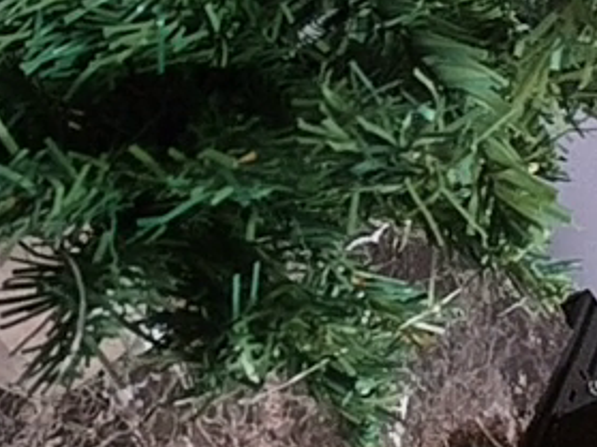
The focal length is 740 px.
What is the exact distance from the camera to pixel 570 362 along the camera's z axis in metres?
0.686

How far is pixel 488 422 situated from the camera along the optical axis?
57.4cm

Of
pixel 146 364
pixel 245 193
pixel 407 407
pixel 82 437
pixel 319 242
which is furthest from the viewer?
pixel 407 407

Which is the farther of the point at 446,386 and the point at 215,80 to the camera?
the point at 446,386

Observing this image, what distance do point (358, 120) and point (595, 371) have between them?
25.73 inches

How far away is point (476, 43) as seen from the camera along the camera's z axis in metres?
0.168

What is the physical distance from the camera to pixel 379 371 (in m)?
0.218

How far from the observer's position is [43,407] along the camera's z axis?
36.6 centimetres

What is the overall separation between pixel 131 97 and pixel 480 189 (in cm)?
9.1

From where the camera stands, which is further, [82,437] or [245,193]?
[82,437]

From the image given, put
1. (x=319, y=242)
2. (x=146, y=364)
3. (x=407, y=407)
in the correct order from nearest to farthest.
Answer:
(x=319, y=242) → (x=146, y=364) → (x=407, y=407)

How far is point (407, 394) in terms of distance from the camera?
53.5 cm

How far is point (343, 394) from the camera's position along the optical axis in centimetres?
21.6

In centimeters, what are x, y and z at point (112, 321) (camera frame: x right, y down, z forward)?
(-4.2, 2.3, 16.4)

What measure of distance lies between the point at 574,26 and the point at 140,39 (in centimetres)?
10.2

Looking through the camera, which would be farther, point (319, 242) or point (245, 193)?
point (319, 242)

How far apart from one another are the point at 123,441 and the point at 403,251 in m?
0.302

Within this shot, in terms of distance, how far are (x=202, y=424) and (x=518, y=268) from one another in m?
0.282

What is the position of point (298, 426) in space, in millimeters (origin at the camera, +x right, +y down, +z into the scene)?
(3, 130, 461)

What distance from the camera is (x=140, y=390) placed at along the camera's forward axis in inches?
16.02

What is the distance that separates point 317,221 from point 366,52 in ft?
0.149

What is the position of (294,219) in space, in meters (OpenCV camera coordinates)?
(-0.001, -0.001, 0.173)

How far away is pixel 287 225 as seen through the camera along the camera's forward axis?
175 mm
